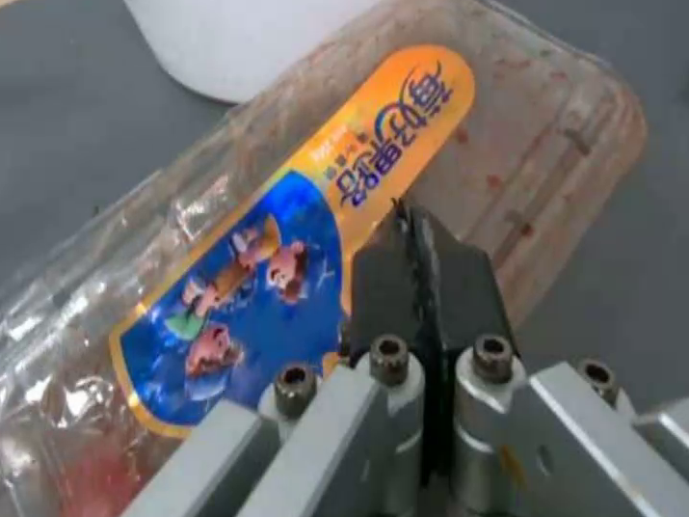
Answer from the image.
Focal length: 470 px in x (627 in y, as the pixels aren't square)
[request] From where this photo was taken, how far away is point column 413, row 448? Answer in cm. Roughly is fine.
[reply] 9 cm
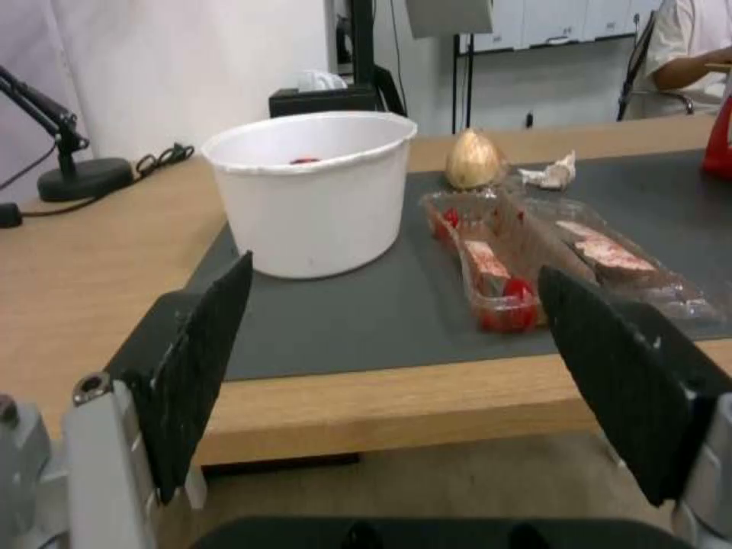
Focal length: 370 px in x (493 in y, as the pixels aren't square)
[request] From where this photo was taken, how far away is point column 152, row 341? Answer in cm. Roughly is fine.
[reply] 8 cm
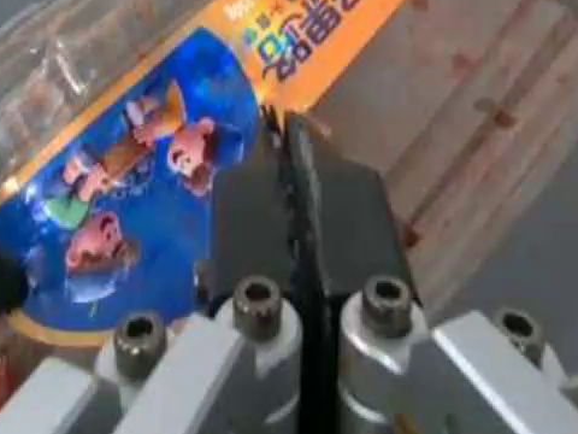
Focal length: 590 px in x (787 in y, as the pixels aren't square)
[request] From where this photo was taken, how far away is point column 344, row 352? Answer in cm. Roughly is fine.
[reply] 9 cm
